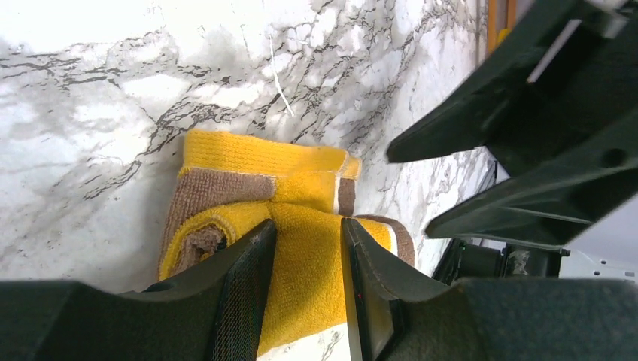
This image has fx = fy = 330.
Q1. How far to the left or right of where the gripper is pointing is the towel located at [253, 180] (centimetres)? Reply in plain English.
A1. To line the gripper up with the towel located at [253, 180], it needs to move 2.2 centimetres to the left.

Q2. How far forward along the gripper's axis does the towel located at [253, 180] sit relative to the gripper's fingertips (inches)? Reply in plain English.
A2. The remaining forward travel before the fingers are even with the towel located at [253, 180] is 0.4 inches.

